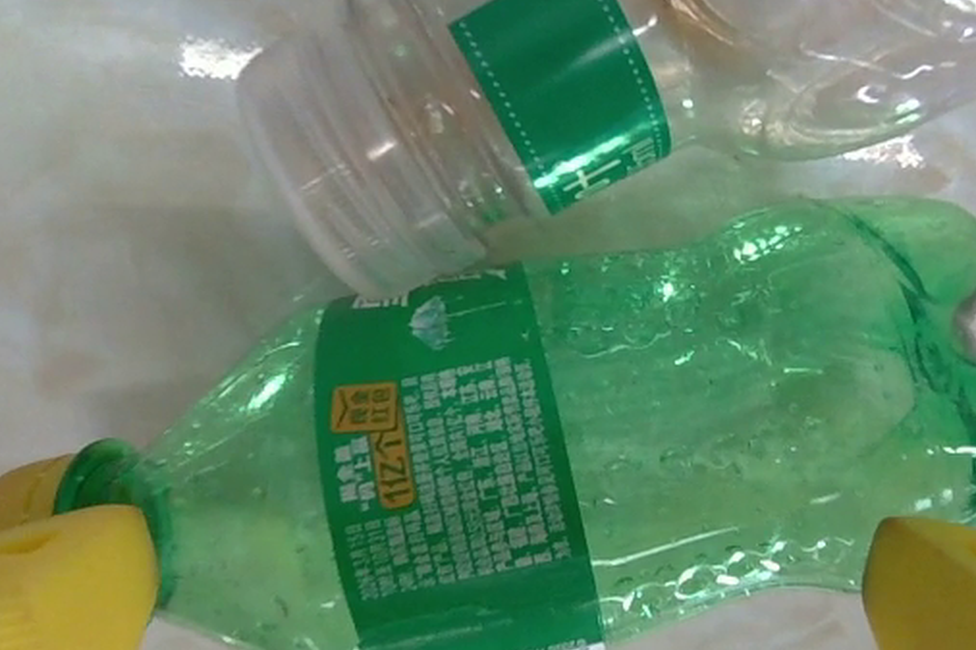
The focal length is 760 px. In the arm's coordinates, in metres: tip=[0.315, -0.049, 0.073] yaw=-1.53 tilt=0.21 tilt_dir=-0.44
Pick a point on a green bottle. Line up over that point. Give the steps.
Green bottle: at (672, 423)
Spot straight below the gripper: (510, 551)
Offset right in the picture ≈ 0.022 m
Offset up in the picture ≈ 0.014 m
Picture right, in the arm's axes = (cos(yaw), sin(yaw)) = (cos(-1.53), sin(-1.53)) = (0.041, -0.999)
Picture up, in the arm's axes = (-sin(yaw), cos(yaw)) = (0.999, 0.041)
Move = offset right × picture right + offset up × picture up = 0.022 × (0.041, -0.999) + 0.014 × (0.999, 0.041) = (0.015, -0.021) m
Target = tip + move = (0.315, -0.049) + (0.015, -0.021) = (0.330, -0.070) m
Length of the move = √(0.015² + (-0.021)²) = 0.026 m
Lined up already (within 0.02 m)? 0.026 ≥ 0.02, so no
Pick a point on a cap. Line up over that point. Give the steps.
Cap: at (22, 488)
Spot straight below the gripper: (510, 551)
Offset right in the picture ≈ -0.073 m
Offset up in the picture ≈ -0.005 m (measured parallel to the ground, though from here the point appears above the landing spot)
Picture right, in the arm's axes = (cos(yaw), sin(yaw)) = (cos(-1.53), sin(-1.53)) = (0.041, -0.999)
Picture up, in the arm's axes = (-sin(yaw), cos(yaw)) = (0.999, 0.041)
Move = offset right × picture right + offset up × picture up = -0.073 × (0.041, -0.999) + (-0.005) × (0.999, 0.041) = (-0.008, 0.073) m
Target = tip + move = (0.315, -0.049) + (-0.008, 0.073) = (0.307, 0.024) m
Length of the move = √((-0.008)² + 0.073²) = 0.073 m
Lined up already (within 0.02 m)? 0.073 ≥ 0.02, so no
